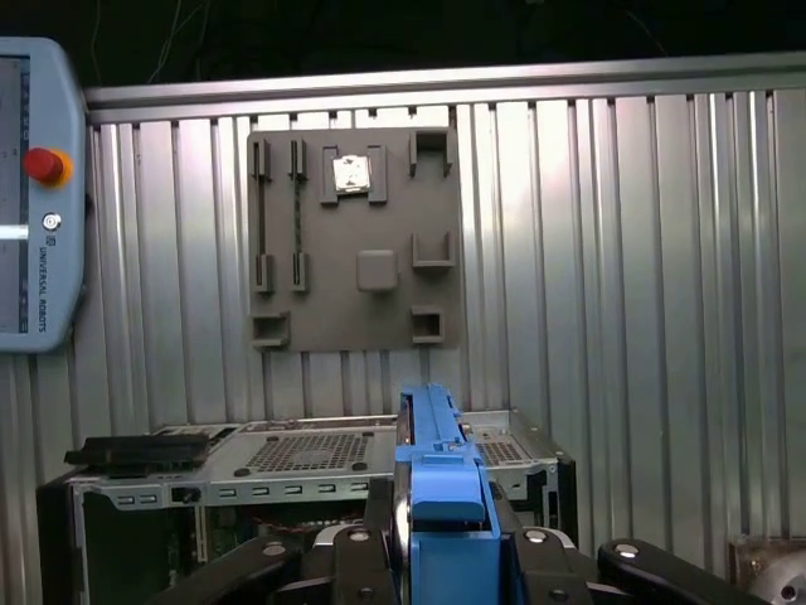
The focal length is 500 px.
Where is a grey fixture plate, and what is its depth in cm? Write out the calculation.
Location: (353, 240)
Edges: (351, 129), (356, 351)
Span in the image = sqrt((356 - 351)^2 + (351 - 129)^2) = 222 px
Real span: about 21.9 cm
Distance = focal length * real span / span in the image = 500 * 21.9 / 222 = 49.3 cm
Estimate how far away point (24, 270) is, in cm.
46.8
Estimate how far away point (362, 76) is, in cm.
49.7
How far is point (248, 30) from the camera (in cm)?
133.1
